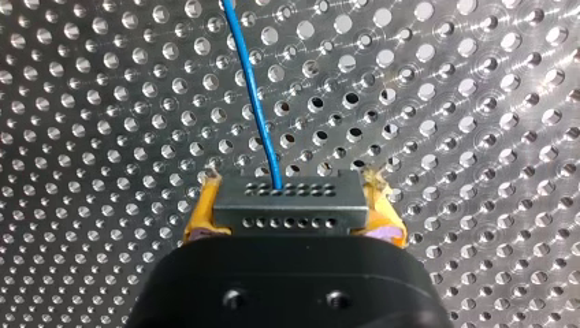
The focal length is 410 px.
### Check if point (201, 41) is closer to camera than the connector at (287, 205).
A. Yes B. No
B. No

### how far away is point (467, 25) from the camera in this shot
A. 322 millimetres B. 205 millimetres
B. 205 millimetres

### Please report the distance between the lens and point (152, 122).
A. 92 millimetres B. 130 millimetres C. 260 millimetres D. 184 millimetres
C. 260 millimetres

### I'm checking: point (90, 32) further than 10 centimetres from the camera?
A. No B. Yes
B. Yes

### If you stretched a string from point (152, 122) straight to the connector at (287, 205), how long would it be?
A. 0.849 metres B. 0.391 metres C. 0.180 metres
C. 0.180 metres

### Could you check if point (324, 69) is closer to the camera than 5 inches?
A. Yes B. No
B. No

